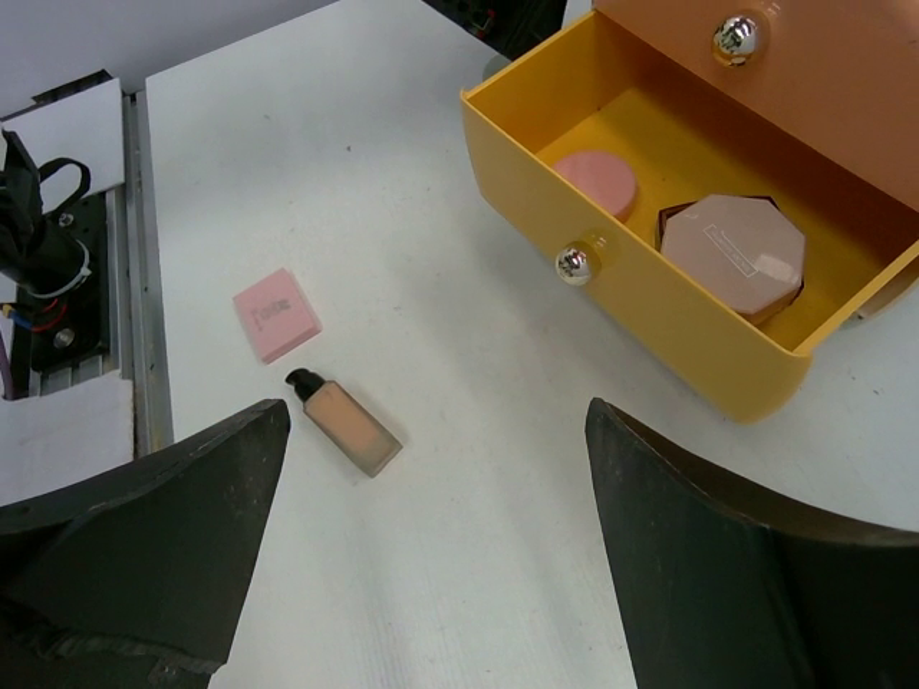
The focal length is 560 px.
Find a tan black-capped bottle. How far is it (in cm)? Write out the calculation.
Pixel: (333, 409)
Opposite edges: (325, 432), (355, 402)
Span in the image = sqrt((355 - 325)^2 + (432 - 402)^2) = 42 px
True span ≈ 3.0 cm
Depth = focal length * true span / span in the image = 560 * 3.0 / 42 = 40.0 cm
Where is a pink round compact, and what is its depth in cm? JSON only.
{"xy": [598, 172], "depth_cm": 33.8}
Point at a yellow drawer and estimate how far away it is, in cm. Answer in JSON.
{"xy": [595, 86], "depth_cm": 36.3}
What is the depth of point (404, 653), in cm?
34.8
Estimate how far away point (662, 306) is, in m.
0.263
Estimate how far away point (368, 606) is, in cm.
36.4
